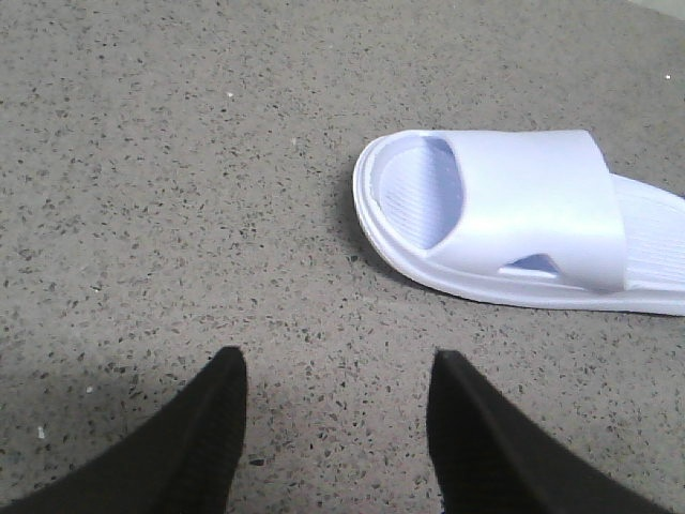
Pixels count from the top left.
Is the spot at (178, 240) nearer the camera than the spot at (27, 480) is?
No
If I drew a straight line from the spot at (553, 18) to the spot at (27, 480), how long would it be? A rough figure will do.
Between the spot at (553, 18) and the spot at (27, 480), the distance is 0.48 m.
Which one is closer up, the spot at (162, 435) or the spot at (553, 18)?
Of the two, the spot at (162, 435) and the spot at (553, 18), the one nearest the camera is the spot at (162, 435).
What's the z-distance of the spot at (241, 394) from the camera? A rough figure will do.
The camera sees the spot at (241, 394) at a depth of 0.10 m.
Kindly provide the distance between the spot at (178, 240) and the spot at (13, 192). A rough figure will do.
From the spot at (178, 240) to the spot at (13, 192) it is 0.07 m.
Identify whichever of the spot at (13, 192) and the spot at (192, 91) lies farther from the camera.
When the spot at (13, 192) and the spot at (192, 91) are compared by camera distance, the farther is the spot at (192, 91).
